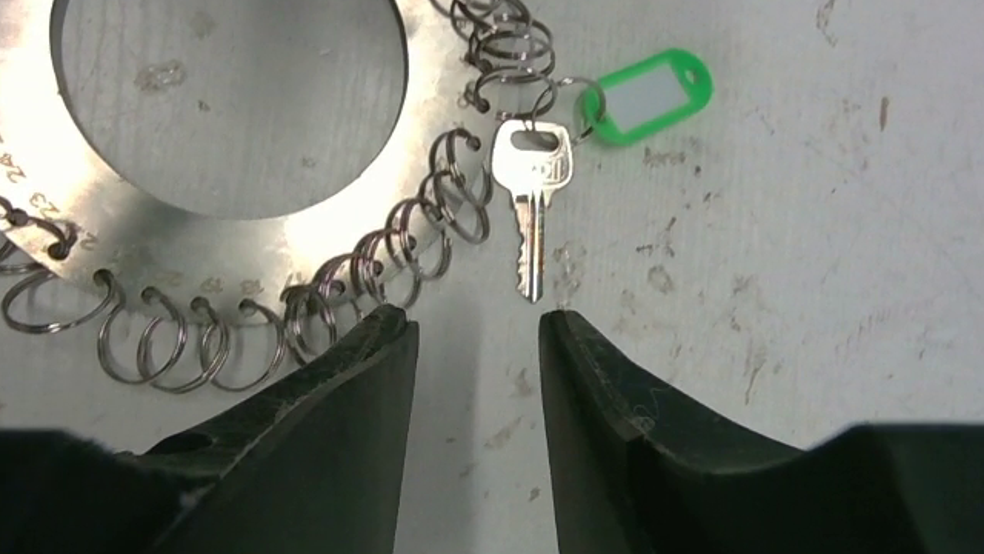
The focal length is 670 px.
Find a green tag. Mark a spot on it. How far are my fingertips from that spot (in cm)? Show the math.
Where the fingertips would meet: at (475, 325), depth ≈ 14.9 cm
Green tag: at (663, 90), depth ≈ 20.9 cm
Ahead = object depth - fingertip depth = 20.9 - 14.9 = 6.0 cm
Right of the fingertips ≈ 5.8 cm
Down from the fingertips ≈ -6.6 cm
Total distance = √(ahead² + right² + down²) = √(6.0² + 5.8² + (-6.6)²) = 10.6 cm
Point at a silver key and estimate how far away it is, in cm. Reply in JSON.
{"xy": [532, 171], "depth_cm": 19.8}
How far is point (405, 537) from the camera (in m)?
0.185
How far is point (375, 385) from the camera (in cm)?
10.4
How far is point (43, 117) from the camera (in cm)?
15.8
